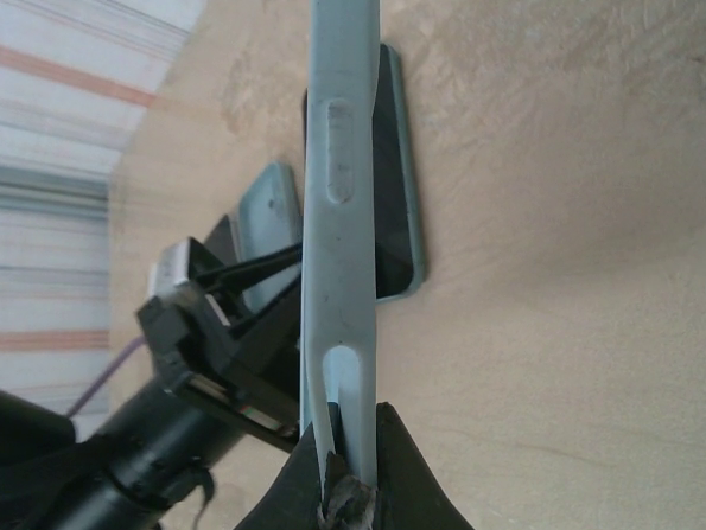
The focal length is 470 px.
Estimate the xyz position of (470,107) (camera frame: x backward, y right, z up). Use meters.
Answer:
(-0.226, 0.057, 0.076)

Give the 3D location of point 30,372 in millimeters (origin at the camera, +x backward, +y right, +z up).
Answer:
(-715, -499, -167)

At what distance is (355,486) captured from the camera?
7.0cm

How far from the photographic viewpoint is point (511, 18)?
0.693 feet

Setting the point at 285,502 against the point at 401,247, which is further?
the point at 401,247

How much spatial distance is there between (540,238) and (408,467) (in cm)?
14.7

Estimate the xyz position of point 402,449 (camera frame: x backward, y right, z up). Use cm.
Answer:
(-7.5, 0.8, -3.0)

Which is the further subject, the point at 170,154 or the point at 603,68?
the point at 170,154

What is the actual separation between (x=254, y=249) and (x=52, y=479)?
0.697ft

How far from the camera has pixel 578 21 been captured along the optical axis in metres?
0.187

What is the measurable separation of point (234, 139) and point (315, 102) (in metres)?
0.375

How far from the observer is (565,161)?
7.39 inches

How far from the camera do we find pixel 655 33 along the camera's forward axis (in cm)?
16.6

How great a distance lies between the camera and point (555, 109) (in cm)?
19.2

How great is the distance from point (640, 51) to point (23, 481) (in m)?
0.290

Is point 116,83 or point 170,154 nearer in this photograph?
point 170,154

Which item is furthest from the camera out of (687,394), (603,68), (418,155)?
(418,155)

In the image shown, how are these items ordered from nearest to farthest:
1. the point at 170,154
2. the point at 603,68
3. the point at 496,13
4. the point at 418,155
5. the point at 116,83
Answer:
the point at 603,68
the point at 496,13
the point at 418,155
the point at 170,154
the point at 116,83

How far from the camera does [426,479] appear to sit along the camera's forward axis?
2.68 inches

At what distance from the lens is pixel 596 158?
178mm

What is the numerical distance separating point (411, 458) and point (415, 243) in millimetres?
174

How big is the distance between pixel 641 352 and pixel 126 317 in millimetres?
663

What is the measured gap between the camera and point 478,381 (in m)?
0.211
